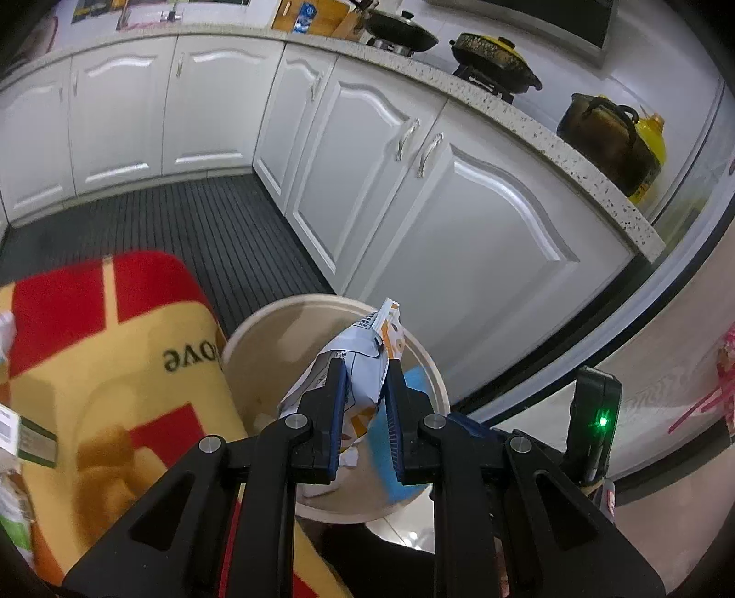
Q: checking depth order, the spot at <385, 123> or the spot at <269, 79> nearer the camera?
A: The spot at <385, 123> sits closer.
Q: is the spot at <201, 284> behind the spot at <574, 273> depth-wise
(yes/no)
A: yes
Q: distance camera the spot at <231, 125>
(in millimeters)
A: Depth: 986mm.
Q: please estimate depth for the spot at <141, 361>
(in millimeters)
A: Roughly 157mm.
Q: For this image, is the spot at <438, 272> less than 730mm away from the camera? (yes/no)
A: yes
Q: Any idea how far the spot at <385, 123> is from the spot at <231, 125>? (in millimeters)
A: Somewhere around 844mm.
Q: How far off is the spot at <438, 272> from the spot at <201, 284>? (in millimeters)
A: Best guess: 701mm.
